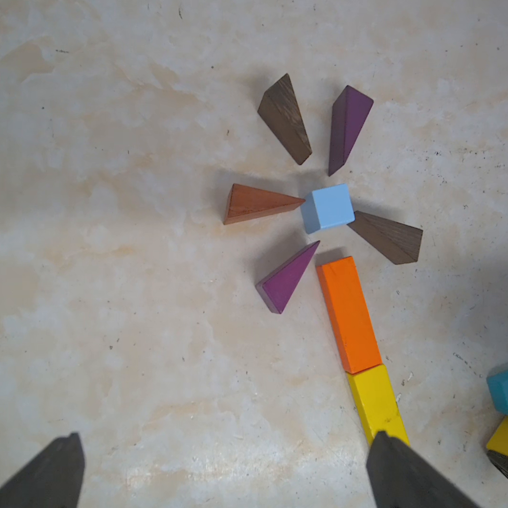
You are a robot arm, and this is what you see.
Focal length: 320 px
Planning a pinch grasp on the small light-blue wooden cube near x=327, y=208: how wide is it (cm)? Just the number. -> 3.9
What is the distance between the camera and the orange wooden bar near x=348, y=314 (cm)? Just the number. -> 26.7
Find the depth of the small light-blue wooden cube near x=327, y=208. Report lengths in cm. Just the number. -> 25.3
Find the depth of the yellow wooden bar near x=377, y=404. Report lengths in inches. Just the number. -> 10.5
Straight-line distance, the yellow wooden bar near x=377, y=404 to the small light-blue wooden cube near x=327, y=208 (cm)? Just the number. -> 15.7
